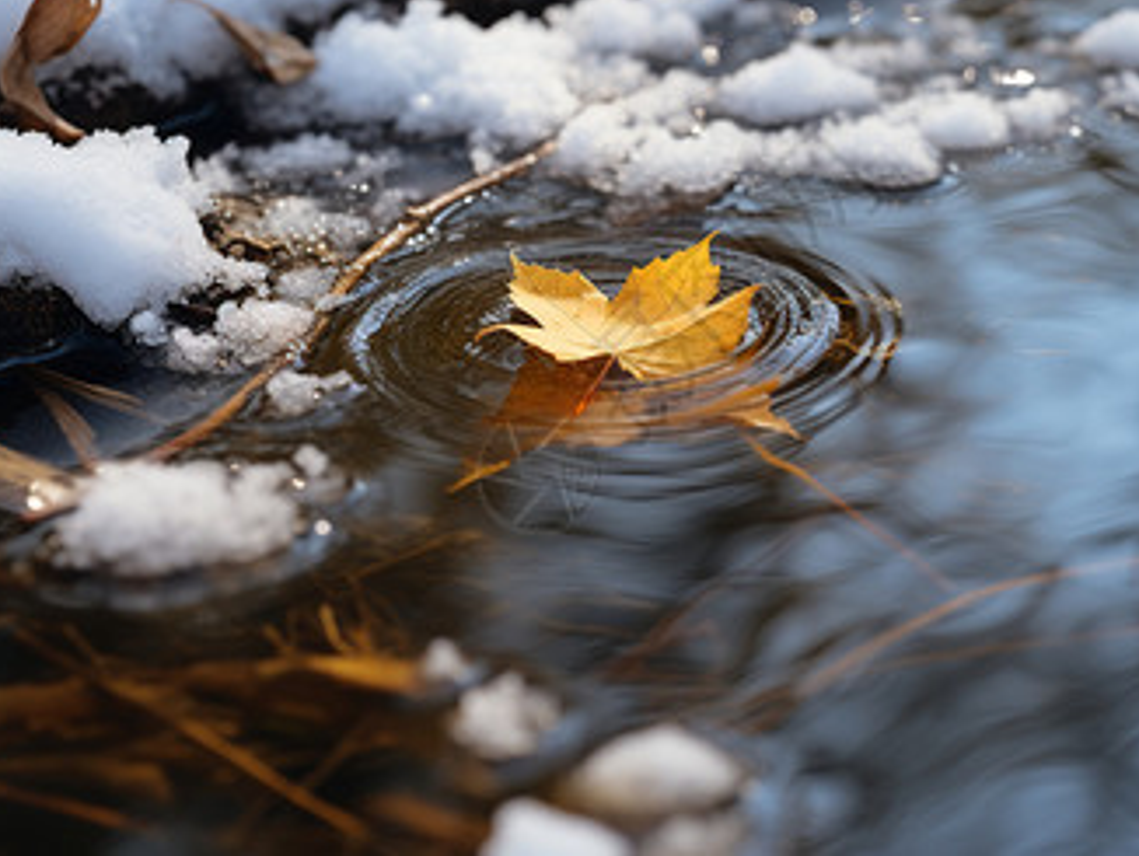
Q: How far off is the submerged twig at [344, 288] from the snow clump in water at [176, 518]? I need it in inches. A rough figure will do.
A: About 5 inches.
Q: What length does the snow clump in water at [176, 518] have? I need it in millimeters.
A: About 56 millimeters.
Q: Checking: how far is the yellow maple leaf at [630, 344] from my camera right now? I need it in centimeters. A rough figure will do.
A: About 58 centimeters.
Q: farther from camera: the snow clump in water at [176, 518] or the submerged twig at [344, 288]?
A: The submerged twig.
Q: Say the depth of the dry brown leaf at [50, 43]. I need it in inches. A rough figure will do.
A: About 26 inches.
